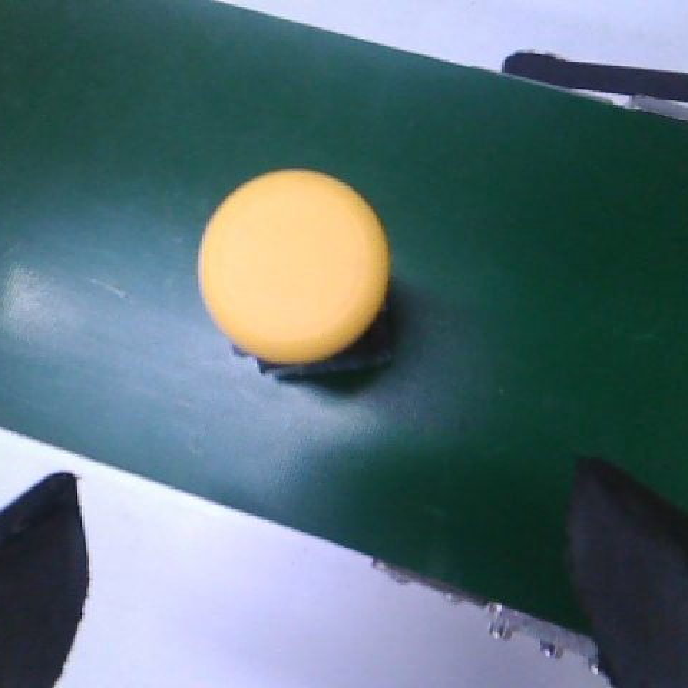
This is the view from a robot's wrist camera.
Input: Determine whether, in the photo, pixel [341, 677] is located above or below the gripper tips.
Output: below
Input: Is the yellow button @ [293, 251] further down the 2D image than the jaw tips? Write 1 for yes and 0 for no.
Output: 0
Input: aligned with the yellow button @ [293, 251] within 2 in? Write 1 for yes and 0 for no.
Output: 1
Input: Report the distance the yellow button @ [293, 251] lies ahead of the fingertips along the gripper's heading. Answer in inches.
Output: 1.5
